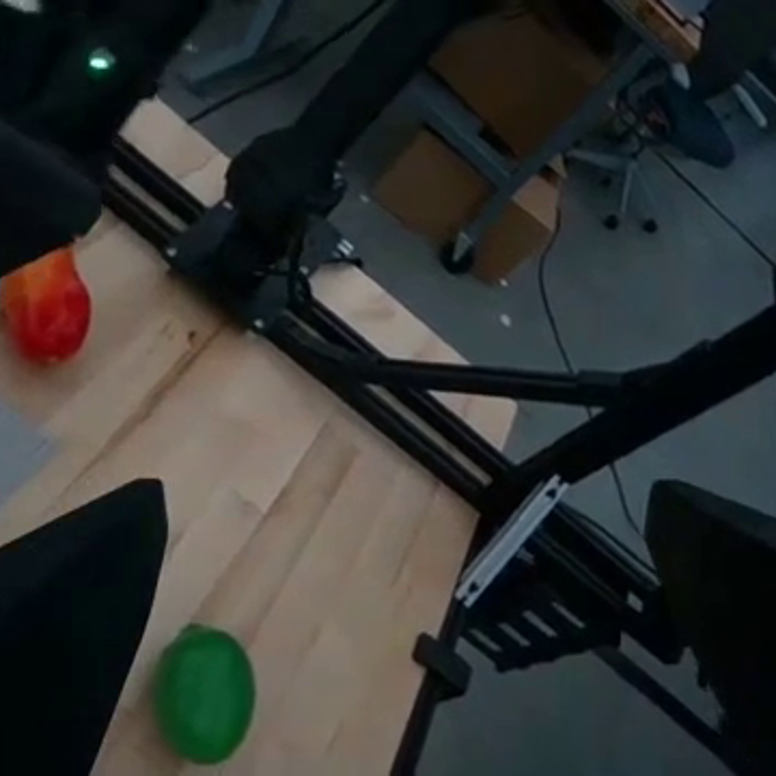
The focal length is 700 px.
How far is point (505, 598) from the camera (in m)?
0.812
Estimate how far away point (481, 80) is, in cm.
226.4
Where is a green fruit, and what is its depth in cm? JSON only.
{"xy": [205, 682], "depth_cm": 45.7}
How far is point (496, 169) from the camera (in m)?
2.323
